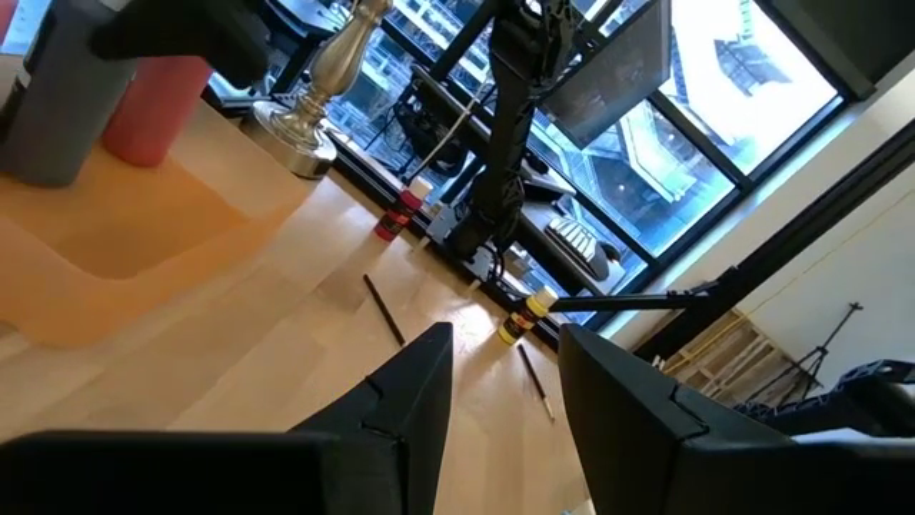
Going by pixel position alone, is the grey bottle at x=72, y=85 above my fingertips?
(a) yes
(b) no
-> a
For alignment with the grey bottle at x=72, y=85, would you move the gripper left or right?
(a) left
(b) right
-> a
